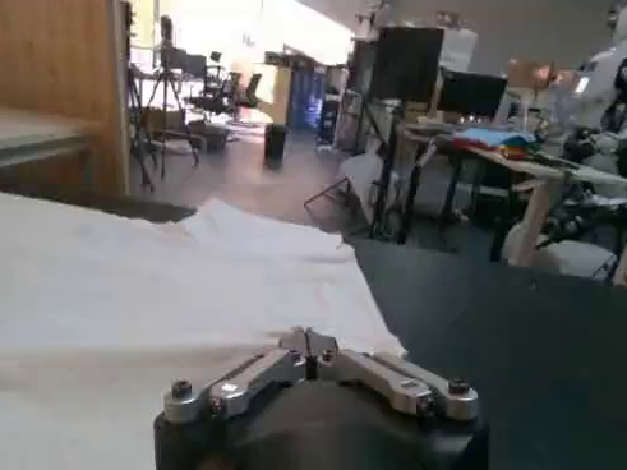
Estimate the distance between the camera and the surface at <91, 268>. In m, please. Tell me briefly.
Looks like 0.36 m.
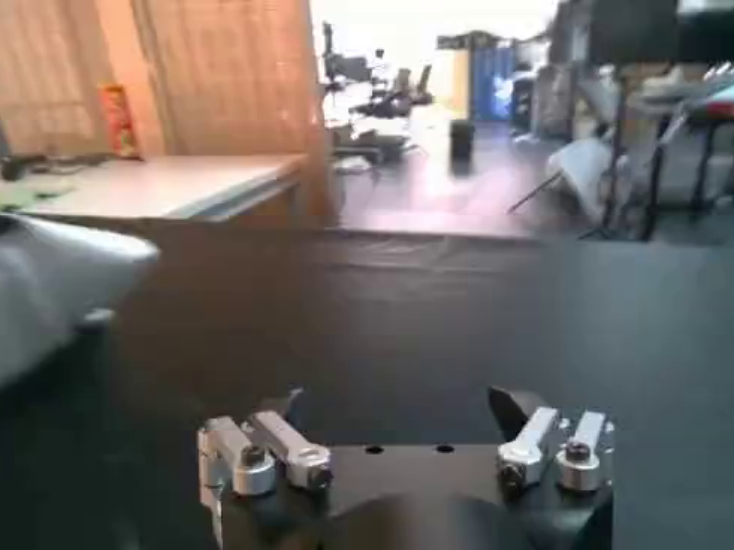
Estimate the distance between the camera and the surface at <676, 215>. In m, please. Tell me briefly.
Looks like 3.25 m.
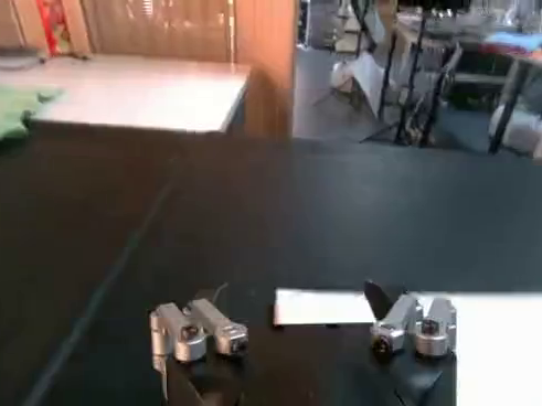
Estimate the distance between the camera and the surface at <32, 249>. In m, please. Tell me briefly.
Looks like 0.39 m.
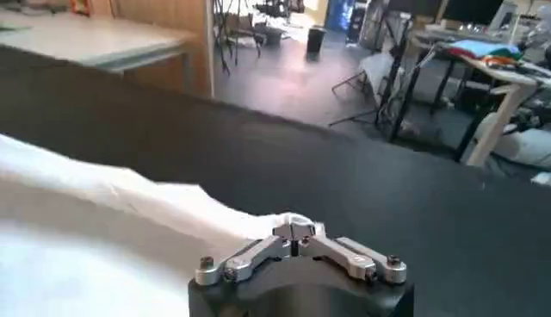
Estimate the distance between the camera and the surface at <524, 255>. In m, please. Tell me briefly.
Looks like 0.32 m.
